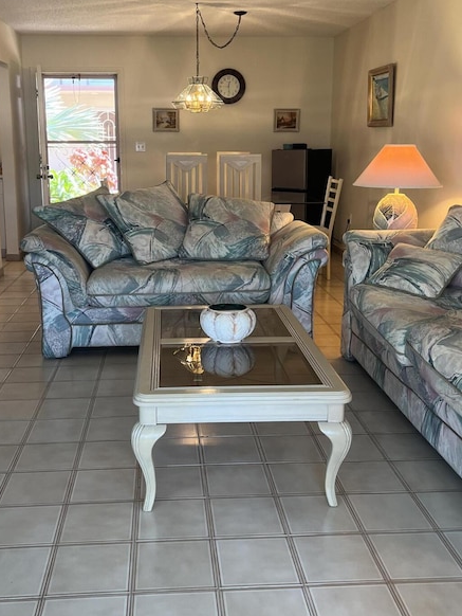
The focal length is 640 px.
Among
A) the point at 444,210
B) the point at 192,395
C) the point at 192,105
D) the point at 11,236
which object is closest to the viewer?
the point at 192,395

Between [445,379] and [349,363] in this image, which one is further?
[349,363]

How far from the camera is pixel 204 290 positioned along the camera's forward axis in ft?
12.1

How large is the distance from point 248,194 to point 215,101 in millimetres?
1151

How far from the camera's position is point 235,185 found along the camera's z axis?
20.9 feet

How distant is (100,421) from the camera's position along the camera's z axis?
283 cm

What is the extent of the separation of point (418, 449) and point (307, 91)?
524cm

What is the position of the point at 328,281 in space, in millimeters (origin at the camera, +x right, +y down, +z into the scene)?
(848, -240, 5640)

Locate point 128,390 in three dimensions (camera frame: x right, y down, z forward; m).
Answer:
(-0.51, 0.40, 3.18)

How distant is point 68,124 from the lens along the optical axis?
7052 mm

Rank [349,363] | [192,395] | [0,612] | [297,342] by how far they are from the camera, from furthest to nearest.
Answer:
[349,363] > [297,342] > [192,395] > [0,612]

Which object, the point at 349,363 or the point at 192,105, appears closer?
the point at 349,363

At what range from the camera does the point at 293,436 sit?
2.73 meters

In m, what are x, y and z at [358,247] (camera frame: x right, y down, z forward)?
(0.68, -0.33, 3.45)

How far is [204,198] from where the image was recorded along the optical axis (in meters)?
4.25

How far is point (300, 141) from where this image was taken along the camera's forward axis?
713 centimetres

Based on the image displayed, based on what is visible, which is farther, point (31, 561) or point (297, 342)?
point (297, 342)

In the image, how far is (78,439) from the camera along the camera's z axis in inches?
105

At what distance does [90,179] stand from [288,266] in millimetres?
4231

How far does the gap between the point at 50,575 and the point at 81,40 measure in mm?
6013

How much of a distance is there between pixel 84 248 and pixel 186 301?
2.36ft

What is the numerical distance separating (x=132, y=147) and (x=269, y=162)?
1532 mm

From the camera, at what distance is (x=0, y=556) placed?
1937 millimetres
